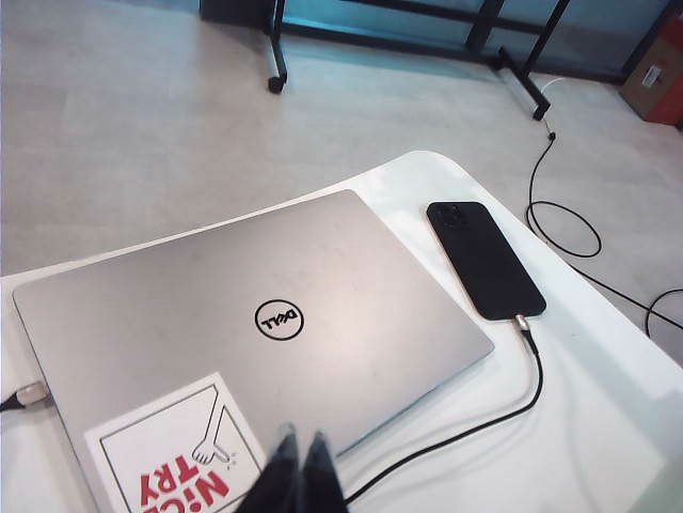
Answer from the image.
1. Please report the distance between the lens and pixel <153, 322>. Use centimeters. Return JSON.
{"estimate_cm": 36.8}
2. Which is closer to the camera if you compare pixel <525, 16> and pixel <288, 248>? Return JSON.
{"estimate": "pixel <288, 248>"}
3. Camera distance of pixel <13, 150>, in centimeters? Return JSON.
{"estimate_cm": 139.4}
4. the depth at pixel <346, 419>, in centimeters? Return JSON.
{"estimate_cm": 35.7}
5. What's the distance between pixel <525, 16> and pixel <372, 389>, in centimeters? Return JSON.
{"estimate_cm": 247.1}
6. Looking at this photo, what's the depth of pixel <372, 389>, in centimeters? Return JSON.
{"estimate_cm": 37.9}
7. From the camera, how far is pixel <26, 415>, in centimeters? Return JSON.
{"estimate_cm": 32.3}
